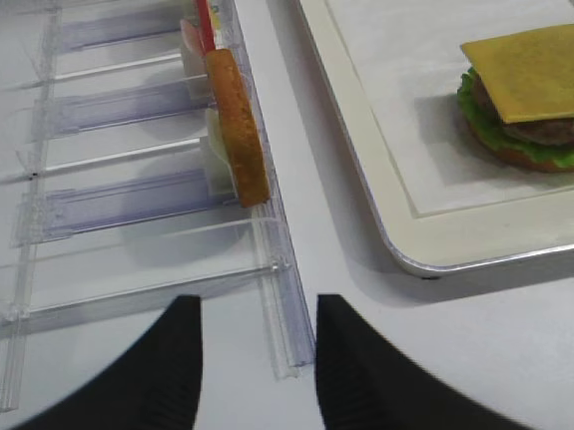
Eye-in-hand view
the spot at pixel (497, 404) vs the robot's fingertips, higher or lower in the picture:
lower
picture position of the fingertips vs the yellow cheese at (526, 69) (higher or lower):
lower
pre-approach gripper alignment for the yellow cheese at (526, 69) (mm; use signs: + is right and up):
179, 42
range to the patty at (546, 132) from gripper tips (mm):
270
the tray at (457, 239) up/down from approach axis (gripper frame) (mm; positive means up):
-57
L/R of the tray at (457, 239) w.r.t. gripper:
right
